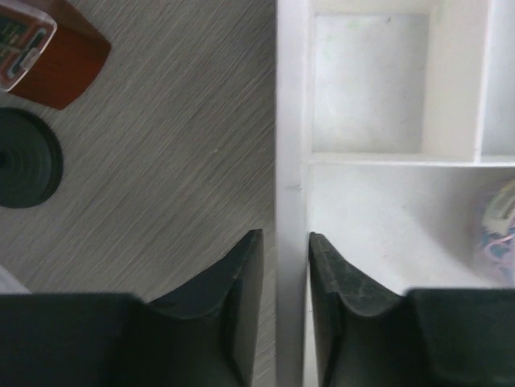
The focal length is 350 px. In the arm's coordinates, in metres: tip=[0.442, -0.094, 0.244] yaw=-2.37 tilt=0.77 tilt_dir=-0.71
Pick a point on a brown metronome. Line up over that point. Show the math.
Brown metronome: at (25, 43)
Going straight down, the gripper lands at: (282, 237)
Offset right in the image ≈ -0.234 m
Offset up in the image ≈ 0.129 m
Image right, in the arm's axes = (cos(yaw), sin(yaw)) = (cos(-2.37), sin(-2.37)) = (-0.717, -0.697)
Image up, in the arm's axes = (-sin(yaw), cos(yaw)) = (0.697, -0.717)
Move = offset right × image right + offset up × image up = -0.234 × (-0.717, -0.697) + 0.129 × (0.697, -0.717) = (0.258, 0.071) m
Target = tip + move = (0.442, -0.094) + (0.258, 0.071) = (0.700, -0.023) m
Distance to move = √(0.258² + 0.071²) = 0.268 m
Lined up before the move (within 0.02 m)? 0.268 ≥ 0.02, so no
